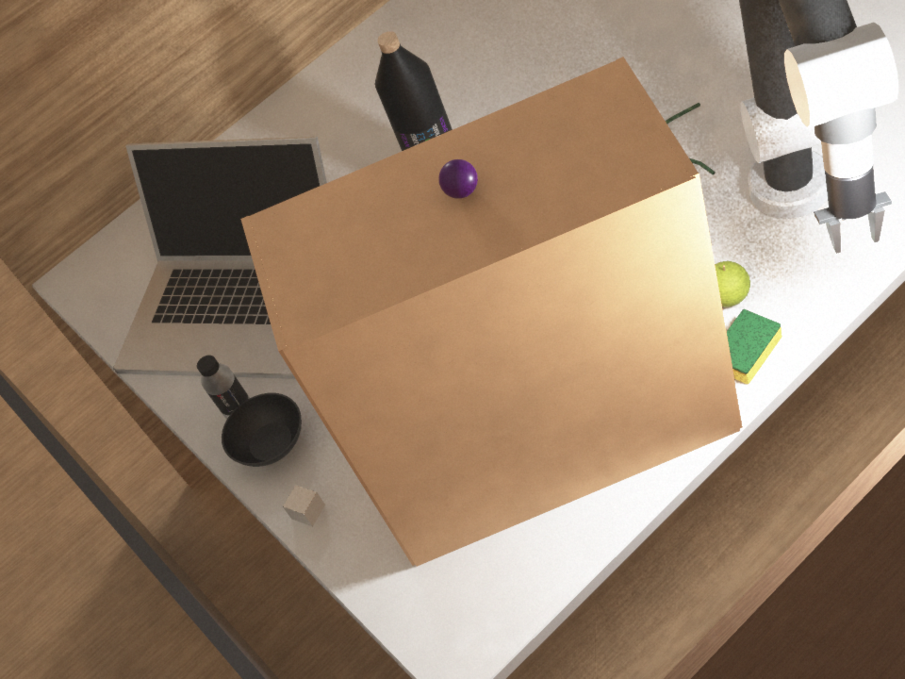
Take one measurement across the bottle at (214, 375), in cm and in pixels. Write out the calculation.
True span ≈ 9.4 cm
Edges: (201, 357), (236, 406)
Apparent span = √((236 - 201)² + (406 - 357)²) = 60 px
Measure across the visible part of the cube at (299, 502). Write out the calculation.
True span ≈ 5.0 cm
Edges: (288, 496), (319, 514)
Apparent span = √((319 - 288)² + (514 - 496)²) = 36 px
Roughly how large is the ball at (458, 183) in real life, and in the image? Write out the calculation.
True span ≈ 4.1 cm
Edges: (458, 159), (458, 198)
Apparent span = 198 - 159 = 39 px
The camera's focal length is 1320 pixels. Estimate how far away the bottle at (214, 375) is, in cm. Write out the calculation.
Depth = focal length × true span / apparent span = 1320 × 9.4 / 60 = 206.8 cm
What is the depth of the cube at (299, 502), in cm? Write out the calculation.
Depth = focal length × true span / apparent span = 1320 × 5.0 / 36 = 183.3 cm
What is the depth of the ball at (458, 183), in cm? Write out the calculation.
Depth = focal length × true span / apparent span = 1320 × 4.1 / 39 = 138.8 cm
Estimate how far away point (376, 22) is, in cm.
249.5
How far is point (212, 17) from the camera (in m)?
2.28
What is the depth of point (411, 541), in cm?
172.6
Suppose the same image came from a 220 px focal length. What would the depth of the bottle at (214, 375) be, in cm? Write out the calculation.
Depth = focal length × true span / apparent span = 220 × 9.4 / 60 = 34.5 cm
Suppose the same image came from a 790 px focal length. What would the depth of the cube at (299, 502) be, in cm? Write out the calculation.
Depth = focal length × true span / apparent span = 790 × 5.0 / 36 = 109.7 cm
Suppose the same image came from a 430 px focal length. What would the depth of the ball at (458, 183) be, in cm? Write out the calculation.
Depth = focal length × true span / apparent span = 430 × 4.1 / 39 = 45.2 cm
